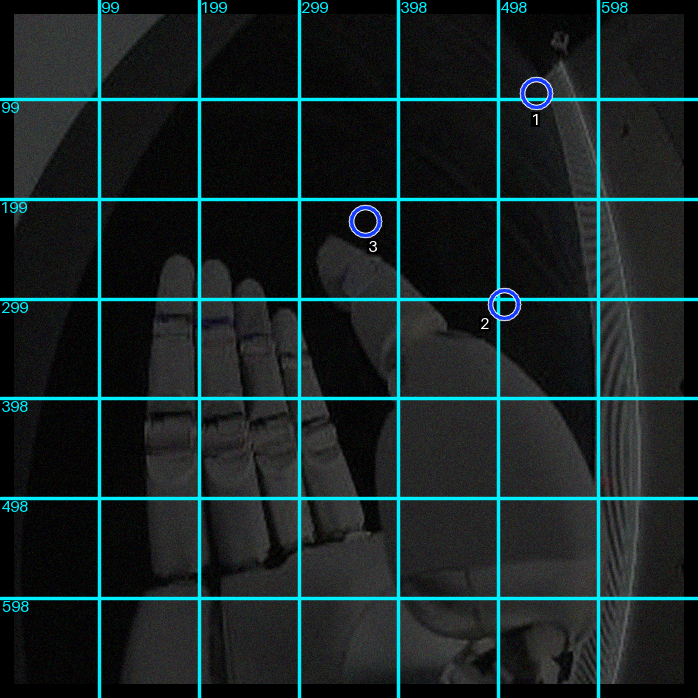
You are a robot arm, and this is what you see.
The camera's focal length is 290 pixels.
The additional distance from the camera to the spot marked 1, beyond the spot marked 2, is 34 inches.
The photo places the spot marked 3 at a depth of 31 inches.
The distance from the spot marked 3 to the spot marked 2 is 24 inches.
